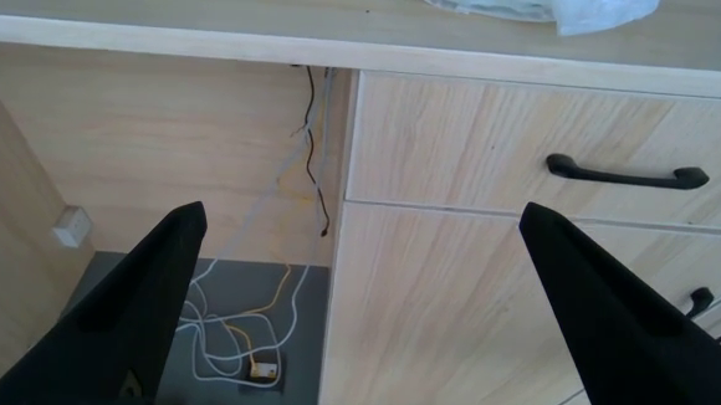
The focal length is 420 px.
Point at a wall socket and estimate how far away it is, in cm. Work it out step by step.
Location: (72, 225)
Edge pixels: (62, 244), (83, 210)
Size in pixels = √((83 − 62)² + (244 − 210)²) = 40 px
Physical size ≈ 10.2 cm
Depth = focal length × physical size / size in pixels = 420 × 10.2 / 40 = 107.1 cm
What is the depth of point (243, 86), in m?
0.847
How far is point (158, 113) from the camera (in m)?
0.903
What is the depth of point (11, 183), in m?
0.931
